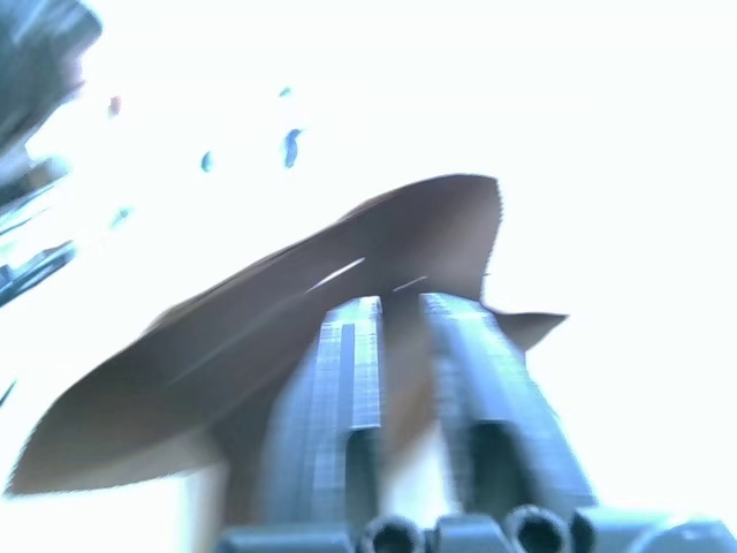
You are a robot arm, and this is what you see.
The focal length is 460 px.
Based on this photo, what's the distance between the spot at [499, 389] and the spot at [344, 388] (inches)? 1 in
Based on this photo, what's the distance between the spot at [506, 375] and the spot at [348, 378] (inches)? 1 in
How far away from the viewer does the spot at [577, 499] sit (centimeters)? 6 cm
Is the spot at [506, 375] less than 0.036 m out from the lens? no
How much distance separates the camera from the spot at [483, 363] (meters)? 0.07 m
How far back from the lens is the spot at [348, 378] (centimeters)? 7 cm
